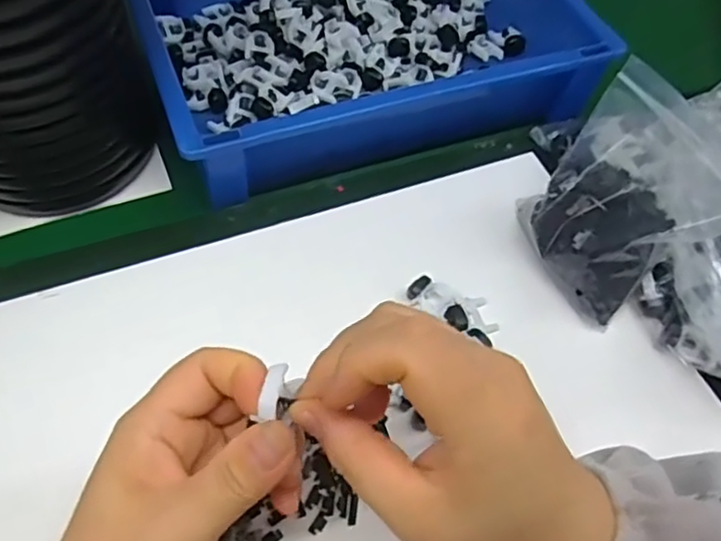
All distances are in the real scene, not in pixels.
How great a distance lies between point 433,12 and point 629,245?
10.64 inches

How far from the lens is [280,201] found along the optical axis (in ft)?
1.36

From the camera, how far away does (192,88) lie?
0.45 m

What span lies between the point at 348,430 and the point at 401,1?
412mm

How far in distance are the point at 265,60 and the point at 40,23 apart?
0.591 feet

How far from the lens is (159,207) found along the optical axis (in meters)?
0.43

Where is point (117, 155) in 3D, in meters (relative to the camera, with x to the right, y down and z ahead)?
(-0.162, -0.077, 0.412)

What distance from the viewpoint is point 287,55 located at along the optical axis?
18.33 inches

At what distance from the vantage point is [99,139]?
40.0cm

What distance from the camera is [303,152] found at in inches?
16.56

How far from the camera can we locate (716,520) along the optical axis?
0.22m

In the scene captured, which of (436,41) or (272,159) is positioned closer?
(272,159)

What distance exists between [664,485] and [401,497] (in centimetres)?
10.6

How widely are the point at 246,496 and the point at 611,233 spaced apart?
0.833 feet

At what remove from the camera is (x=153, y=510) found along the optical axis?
206 mm

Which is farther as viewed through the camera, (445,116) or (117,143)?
(445,116)

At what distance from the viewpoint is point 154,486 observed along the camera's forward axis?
22.5 centimetres

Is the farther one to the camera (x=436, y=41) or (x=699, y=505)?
(x=436, y=41)

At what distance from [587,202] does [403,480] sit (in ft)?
0.76

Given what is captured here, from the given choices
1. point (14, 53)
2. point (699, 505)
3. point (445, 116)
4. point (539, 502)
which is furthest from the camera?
point (445, 116)

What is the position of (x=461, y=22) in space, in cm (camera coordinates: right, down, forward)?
(8.0, -19.9, 51.7)

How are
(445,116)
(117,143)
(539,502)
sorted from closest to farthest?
(539,502) → (117,143) → (445,116)

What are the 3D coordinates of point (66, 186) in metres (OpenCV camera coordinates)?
(-0.192, -0.055, 0.403)
